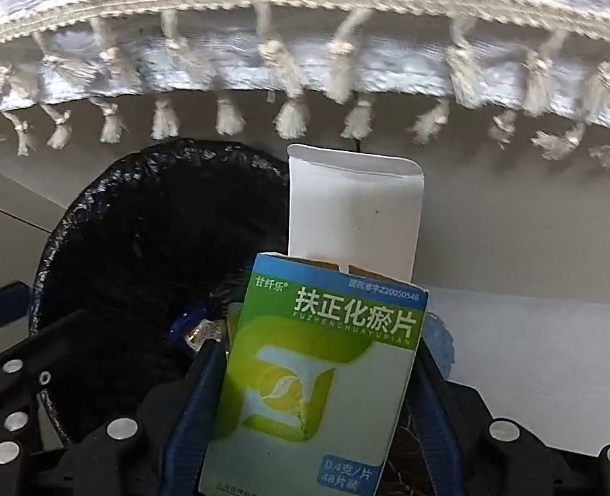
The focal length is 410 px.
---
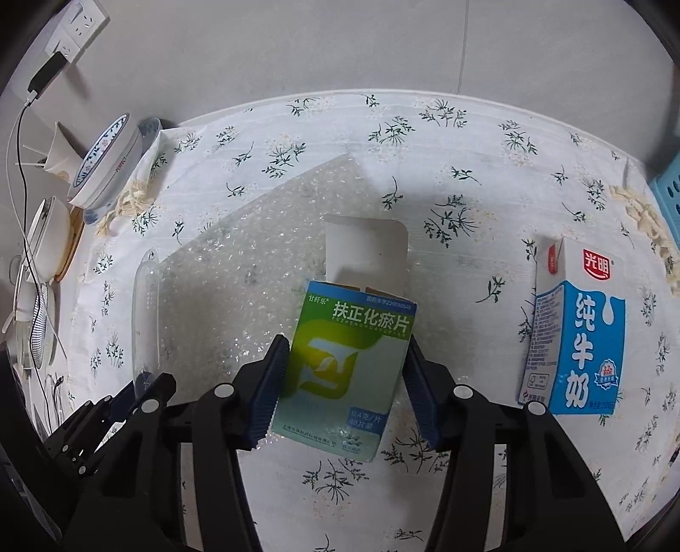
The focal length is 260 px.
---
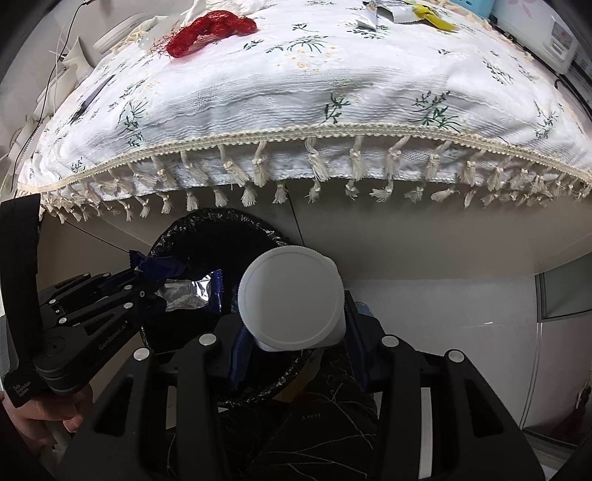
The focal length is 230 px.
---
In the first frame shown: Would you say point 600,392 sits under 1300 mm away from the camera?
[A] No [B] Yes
B
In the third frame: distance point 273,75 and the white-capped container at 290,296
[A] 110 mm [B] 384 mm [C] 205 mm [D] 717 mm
A
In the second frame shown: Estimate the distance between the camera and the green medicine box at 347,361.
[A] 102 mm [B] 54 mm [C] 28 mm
A
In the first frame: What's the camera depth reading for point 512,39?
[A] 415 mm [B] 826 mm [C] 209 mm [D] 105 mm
D
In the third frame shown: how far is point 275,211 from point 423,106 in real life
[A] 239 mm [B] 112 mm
A
